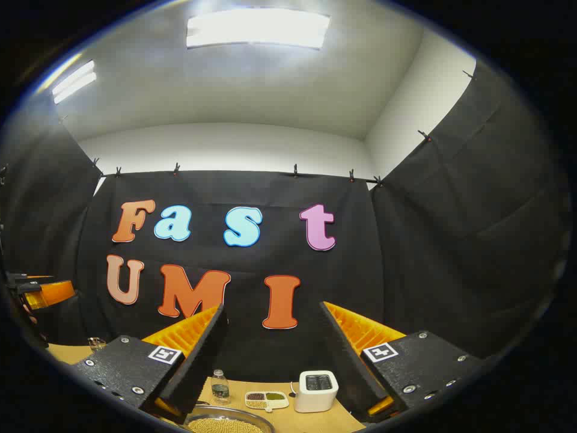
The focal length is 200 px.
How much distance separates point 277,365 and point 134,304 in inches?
30.12

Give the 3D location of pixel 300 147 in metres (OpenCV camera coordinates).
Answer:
(0.182, -1.033, 2.481)

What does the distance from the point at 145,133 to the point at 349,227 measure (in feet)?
9.24

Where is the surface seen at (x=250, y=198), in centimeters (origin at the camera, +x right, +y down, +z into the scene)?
(-20.9, -11.5, 108.5)

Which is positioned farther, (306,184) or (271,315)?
(306,184)

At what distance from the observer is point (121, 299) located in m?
0.60

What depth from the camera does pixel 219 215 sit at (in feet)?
3.32

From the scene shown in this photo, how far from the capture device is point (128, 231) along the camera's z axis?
0.78m

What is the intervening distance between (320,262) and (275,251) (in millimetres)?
239

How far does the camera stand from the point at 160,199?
0.98m

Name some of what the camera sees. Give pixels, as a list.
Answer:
- bottle (220, 386)
- pot (228, 421)
- white toaster (315, 391)

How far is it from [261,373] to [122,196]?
52.54 inches

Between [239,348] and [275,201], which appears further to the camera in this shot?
[275,201]

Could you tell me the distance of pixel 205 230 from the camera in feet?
3.16

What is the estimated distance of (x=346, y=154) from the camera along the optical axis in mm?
2519

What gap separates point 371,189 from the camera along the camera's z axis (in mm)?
1338

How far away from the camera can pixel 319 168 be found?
7.720ft
